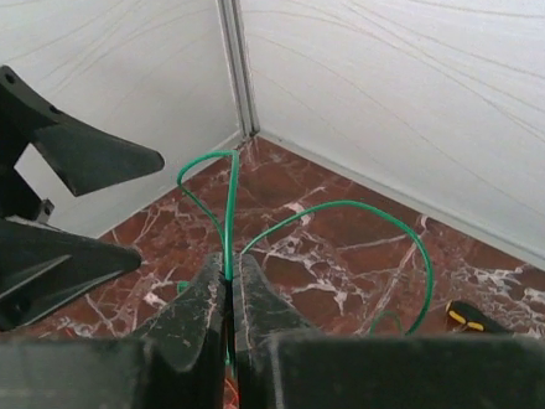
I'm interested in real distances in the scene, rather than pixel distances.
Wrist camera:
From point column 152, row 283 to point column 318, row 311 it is 10 inches.
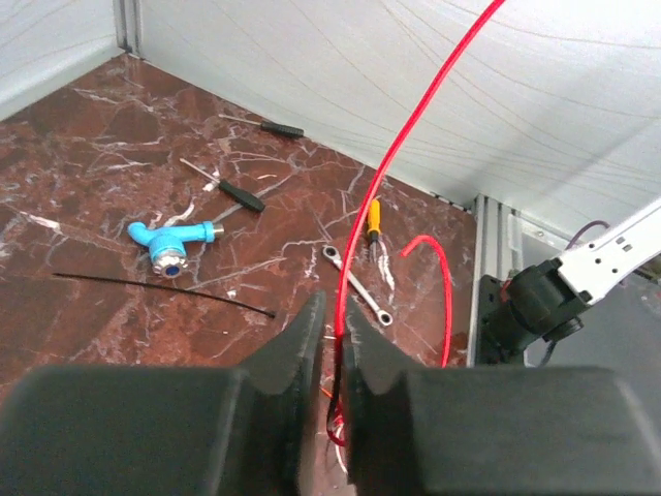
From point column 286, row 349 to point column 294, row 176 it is 23 inches.
